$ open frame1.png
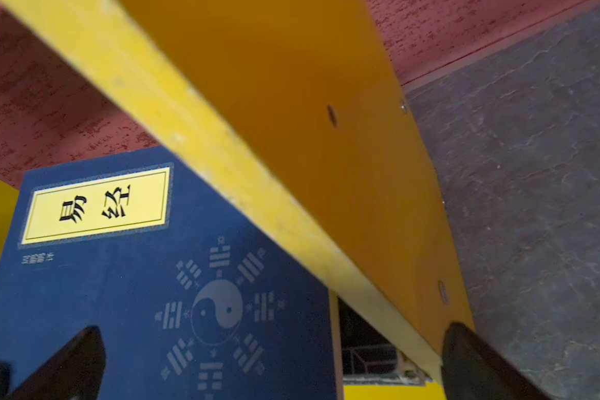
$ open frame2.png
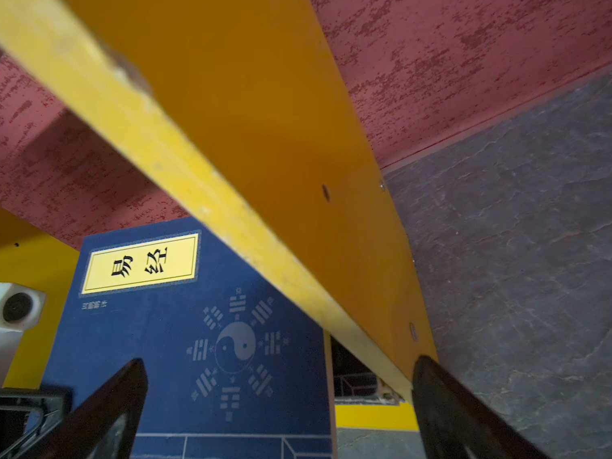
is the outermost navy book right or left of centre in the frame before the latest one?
left
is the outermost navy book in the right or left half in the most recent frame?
left
